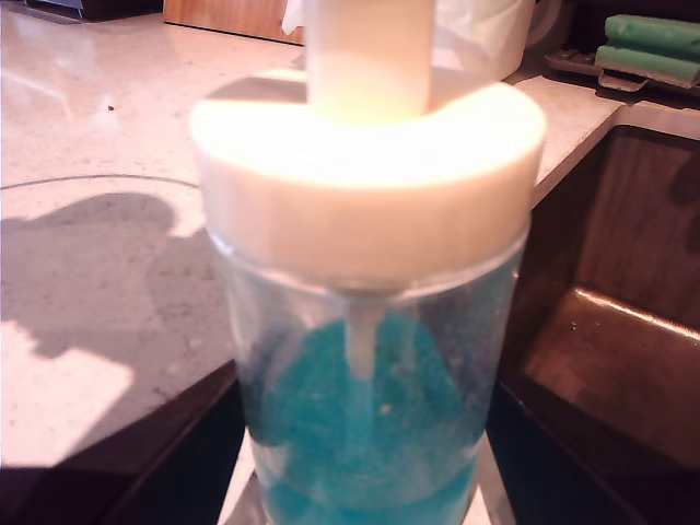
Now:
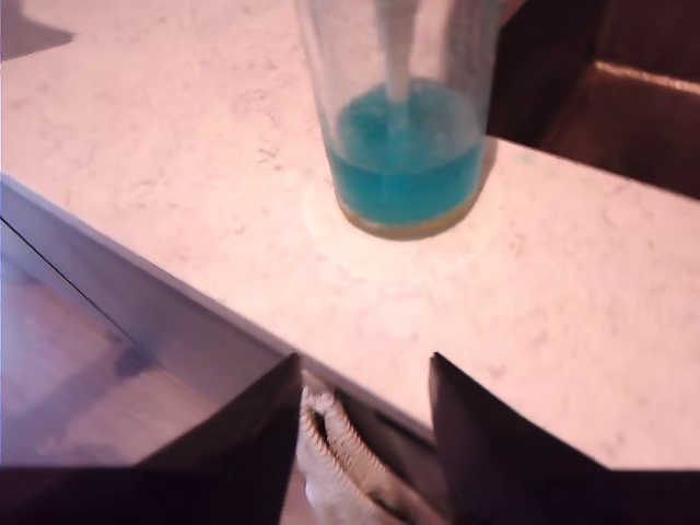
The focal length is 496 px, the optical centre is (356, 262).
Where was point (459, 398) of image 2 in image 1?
on the gripper
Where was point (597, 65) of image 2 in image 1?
[577, 292]
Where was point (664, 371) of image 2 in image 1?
out of view
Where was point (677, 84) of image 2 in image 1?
[662, 324]
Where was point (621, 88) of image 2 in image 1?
[604, 320]
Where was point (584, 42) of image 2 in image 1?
[564, 271]
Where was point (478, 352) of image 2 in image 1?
out of view
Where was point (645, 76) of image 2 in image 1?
[628, 310]
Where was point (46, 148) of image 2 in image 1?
out of view
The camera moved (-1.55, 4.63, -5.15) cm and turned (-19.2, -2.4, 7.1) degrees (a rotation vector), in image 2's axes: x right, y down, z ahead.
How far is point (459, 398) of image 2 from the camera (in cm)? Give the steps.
In image 1: it moves with the camera, so can't triangulate
Depth by eye ≈ 10.3 cm
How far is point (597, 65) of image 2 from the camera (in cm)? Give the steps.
In image 1: (577, 292)
Lens distortion: small
Corrected for the turn = (577, 292) rotated by (19.2, 2.4, -7.1) degrees = (605, 90)
Parallax in y = 90 - 65 = 25 px
Pixels from centre = 90 - 262 = -172 px
Depth = (focal length * move down - pixels from centre * move ahead) / parallax = (496 * 4.63 - (-172) * (-5.15)) / 25 = (2296.48 - 885.8) / 25 = 1410.68 / 25 = 56.4 cm
